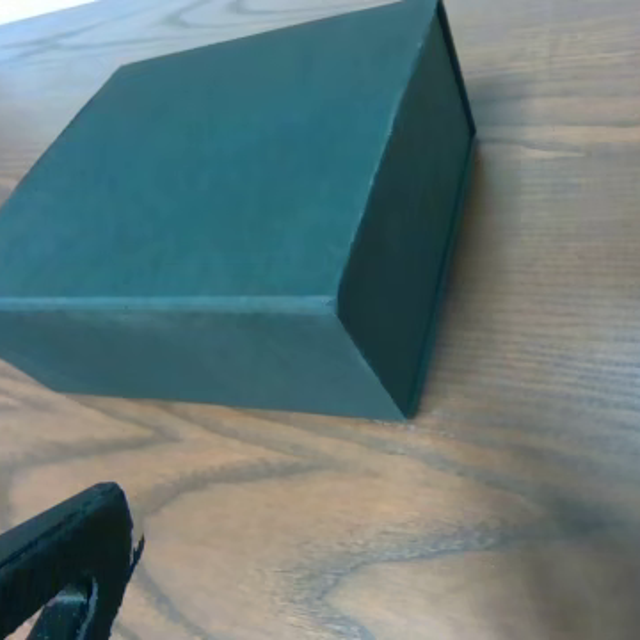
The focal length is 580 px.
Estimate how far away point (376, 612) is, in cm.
19.9
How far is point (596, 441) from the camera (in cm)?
20.9
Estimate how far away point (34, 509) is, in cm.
27.4
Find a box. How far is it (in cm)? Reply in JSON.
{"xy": [203, 264], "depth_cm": 20.1}
